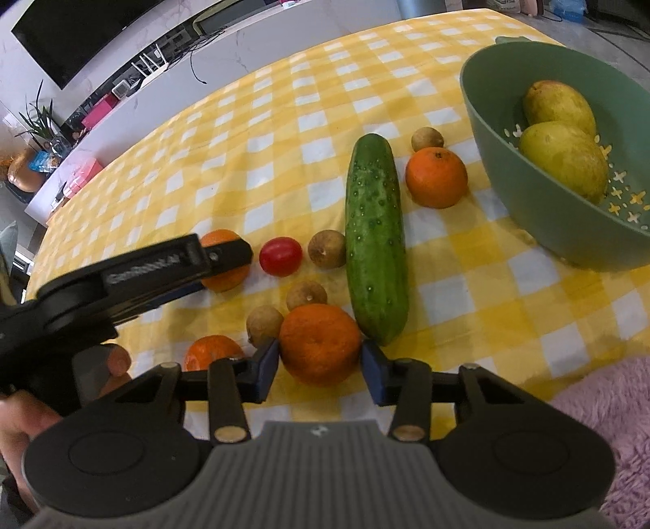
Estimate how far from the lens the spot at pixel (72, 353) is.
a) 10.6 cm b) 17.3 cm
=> a)
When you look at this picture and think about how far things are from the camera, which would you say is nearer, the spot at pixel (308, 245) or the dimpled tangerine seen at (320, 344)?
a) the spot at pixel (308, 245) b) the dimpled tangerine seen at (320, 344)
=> b)
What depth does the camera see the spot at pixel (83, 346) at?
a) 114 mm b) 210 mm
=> a)
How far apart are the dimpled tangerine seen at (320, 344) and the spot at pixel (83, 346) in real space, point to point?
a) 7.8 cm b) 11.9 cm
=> b)
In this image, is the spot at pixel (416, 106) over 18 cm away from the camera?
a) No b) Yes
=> b)
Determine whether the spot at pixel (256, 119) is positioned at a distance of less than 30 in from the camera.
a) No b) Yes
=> b)
